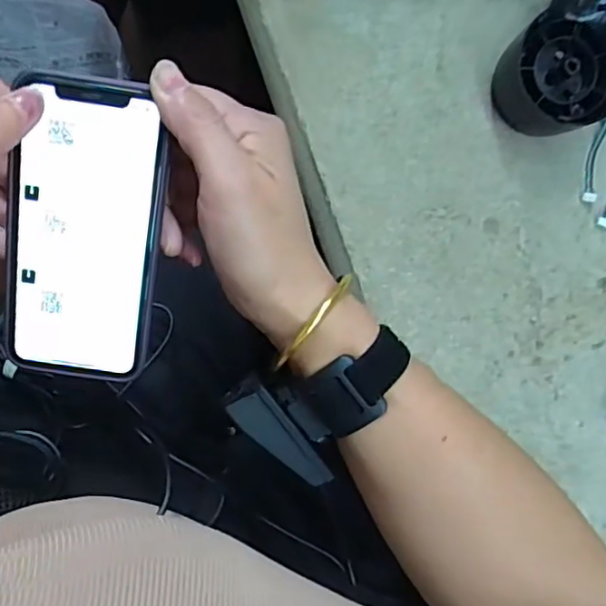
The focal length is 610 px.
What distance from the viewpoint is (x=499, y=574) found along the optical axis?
0.29 metres

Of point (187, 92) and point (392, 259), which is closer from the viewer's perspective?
point (187, 92)

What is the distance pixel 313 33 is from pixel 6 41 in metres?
0.44

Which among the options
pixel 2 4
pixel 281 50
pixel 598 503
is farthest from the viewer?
pixel 2 4

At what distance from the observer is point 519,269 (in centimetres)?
37.6

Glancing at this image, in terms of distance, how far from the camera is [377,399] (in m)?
0.30

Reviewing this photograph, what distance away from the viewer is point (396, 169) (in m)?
0.36

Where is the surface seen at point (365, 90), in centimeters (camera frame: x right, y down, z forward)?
(3.1, -11.7, 35.8)

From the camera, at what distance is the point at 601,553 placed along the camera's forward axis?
0.31m

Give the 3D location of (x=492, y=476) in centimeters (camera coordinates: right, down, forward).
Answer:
(8.6, 8.3, 29.8)

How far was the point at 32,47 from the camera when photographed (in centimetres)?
64.5

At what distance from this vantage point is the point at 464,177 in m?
0.37

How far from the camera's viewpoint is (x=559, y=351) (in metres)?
0.38

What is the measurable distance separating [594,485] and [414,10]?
0.956ft

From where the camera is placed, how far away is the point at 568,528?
1.018ft

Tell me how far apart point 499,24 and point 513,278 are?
0.14 metres

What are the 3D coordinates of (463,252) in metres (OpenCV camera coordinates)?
(0.087, -0.027, 0.369)

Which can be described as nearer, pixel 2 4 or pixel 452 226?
pixel 452 226

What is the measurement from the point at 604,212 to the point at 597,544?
184 millimetres

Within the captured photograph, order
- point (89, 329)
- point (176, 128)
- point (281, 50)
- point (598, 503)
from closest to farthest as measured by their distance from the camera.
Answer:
1. point (176, 128)
2. point (89, 329)
3. point (281, 50)
4. point (598, 503)

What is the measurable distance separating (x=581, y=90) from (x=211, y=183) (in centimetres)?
21.8

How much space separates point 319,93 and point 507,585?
0.27 m
